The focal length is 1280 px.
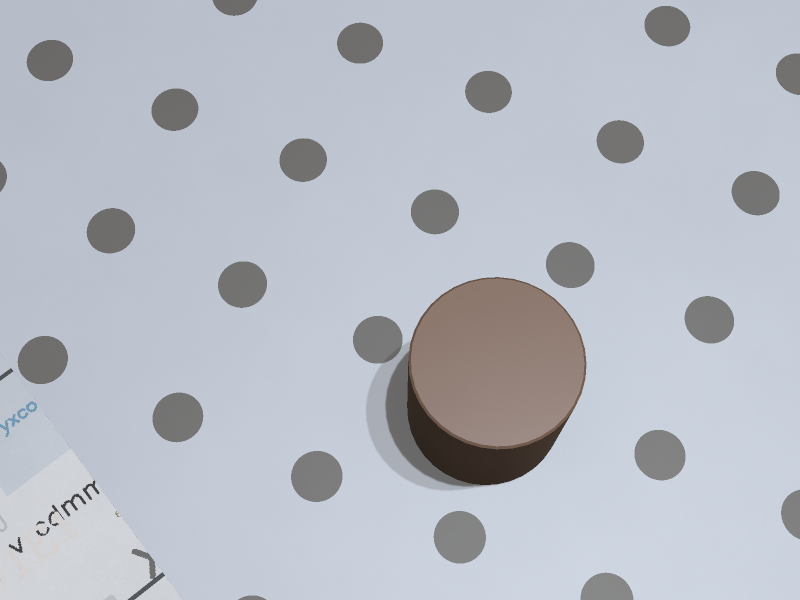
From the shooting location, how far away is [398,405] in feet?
1.301

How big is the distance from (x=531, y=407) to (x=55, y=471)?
0.151 meters

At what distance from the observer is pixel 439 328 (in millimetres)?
344

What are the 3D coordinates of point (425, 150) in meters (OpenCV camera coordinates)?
(0.008, -0.050, 0.423)

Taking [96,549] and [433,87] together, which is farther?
[433,87]

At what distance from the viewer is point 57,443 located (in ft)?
1.288

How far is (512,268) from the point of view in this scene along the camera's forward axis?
410mm

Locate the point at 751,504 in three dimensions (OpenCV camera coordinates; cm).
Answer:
(10.7, 6.2, 38.7)

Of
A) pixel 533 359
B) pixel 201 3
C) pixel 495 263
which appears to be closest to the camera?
pixel 533 359

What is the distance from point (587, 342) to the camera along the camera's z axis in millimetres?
403

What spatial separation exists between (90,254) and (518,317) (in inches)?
5.86

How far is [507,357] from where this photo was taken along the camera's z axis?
0.342m

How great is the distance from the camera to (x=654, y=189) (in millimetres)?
419

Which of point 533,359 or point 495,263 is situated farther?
point 495,263

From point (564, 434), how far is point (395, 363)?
57 mm

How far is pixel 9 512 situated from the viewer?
1.266 ft

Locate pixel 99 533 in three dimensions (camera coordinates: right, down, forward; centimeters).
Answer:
(-9.0, 7.0, 38.4)

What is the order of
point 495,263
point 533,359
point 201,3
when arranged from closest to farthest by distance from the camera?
point 533,359, point 495,263, point 201,3

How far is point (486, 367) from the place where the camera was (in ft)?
1.119

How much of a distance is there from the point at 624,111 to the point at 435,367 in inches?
5.33

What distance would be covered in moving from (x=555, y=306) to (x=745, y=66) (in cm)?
14.0

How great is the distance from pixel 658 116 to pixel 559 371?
0.126 m

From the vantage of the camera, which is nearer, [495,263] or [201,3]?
[495,263]
